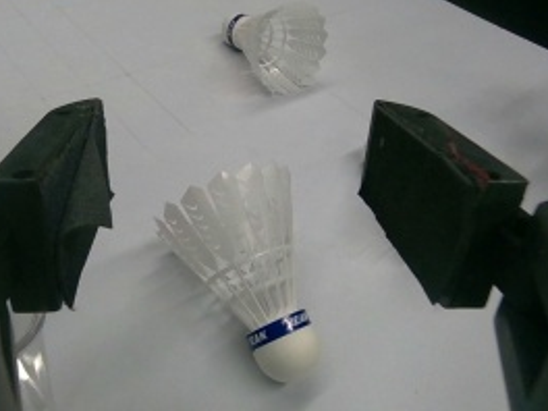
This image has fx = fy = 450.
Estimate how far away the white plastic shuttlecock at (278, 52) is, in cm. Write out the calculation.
True size ≈ 5.8 cm
Endpoints: (270, 10), (287, 91)
Size in pixels = sqrt((287 - 270)^2 + (91 - 10)^2) = 83 px
Depth = focal length * true size / size in pixels = 450 * 5.8 / 83 = 31.4 cm
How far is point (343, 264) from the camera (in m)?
0.222
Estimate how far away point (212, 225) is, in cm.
16.9
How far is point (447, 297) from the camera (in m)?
0.083
